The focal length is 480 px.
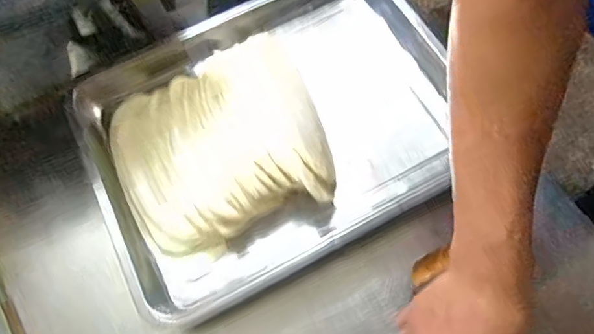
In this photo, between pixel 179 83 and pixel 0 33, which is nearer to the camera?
pixel 0 33

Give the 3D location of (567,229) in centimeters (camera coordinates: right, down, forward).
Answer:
(30.3, 7.0, 53.8)

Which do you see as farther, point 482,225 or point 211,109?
point 211,109

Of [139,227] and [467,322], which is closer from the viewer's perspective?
[467,322]

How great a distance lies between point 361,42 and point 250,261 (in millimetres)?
325

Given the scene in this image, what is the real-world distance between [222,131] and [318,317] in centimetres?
23.4

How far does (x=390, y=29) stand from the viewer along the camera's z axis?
0.654 meters

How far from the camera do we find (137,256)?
0.533m

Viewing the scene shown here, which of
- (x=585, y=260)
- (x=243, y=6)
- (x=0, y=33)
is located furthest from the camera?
(x=243, y=6)

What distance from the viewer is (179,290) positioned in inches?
20.55

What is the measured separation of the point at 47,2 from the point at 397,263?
0.440 meters

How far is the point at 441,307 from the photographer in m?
0.387

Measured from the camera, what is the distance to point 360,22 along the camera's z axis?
0.653 m

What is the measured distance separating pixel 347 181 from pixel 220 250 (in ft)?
0.538

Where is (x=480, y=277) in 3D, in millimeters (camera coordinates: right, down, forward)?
(136, 82, 356)

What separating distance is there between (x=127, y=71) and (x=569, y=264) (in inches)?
22.25

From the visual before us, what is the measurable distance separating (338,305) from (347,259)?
0.179 ft

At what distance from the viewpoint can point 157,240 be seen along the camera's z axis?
0.531m

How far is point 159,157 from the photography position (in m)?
0.545

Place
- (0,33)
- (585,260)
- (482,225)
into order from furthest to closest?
(585,260) > (0,33) > (482,225)

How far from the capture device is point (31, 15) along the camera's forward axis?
46.1 cm

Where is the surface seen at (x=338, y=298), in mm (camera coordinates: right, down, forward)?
(45, 143, 521)

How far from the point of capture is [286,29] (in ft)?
2.112
